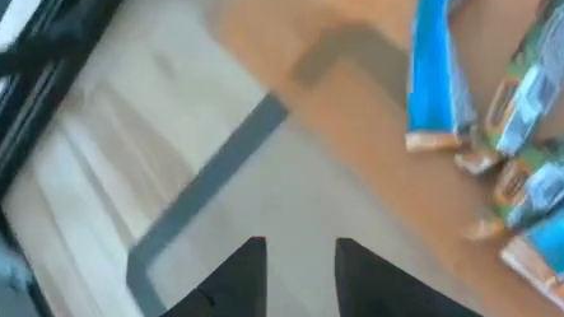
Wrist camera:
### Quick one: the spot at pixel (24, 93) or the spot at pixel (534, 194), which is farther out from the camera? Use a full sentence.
Of the spot at pixel (534, 194) and the spot at pixel (24, 93), the camera is farther from the spot at pixel (24, 93).

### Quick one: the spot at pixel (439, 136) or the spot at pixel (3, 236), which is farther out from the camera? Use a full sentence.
Of the spot at pixel (3, 236) and the spot at pixel (439, 136), the camera is farther from the spot at pixel (3, 236).

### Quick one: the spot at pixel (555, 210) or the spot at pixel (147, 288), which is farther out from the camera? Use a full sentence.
Of the spot at pixel (147, 288) and the spot at pixel (555, 210), the camera is farther from the spot at pixel (147, 288).

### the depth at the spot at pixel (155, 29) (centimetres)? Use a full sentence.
In this image, the depth of the spot at pixel (155, 29) is roughly 38.0 cm.

